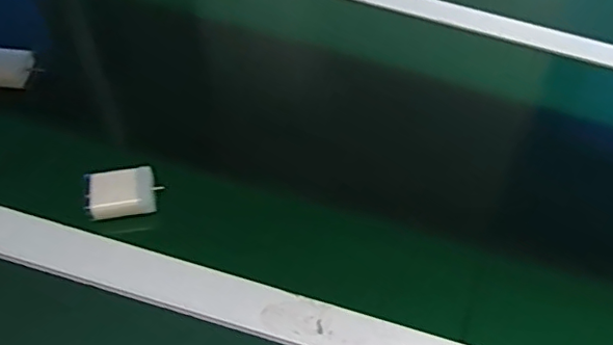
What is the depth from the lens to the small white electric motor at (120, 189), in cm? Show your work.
Edge pixels: (86, 198), (164, 187)
Actual size across the view ≈ 6.3 cm
Apparent size = √((164 - 86)² + (198 - 187)²) = 79 px
Focal length ≈ 590 px
Distance from the camera = focal length × actual size / apparent size = 590 × 6.3 / 79 = 47.1 cm
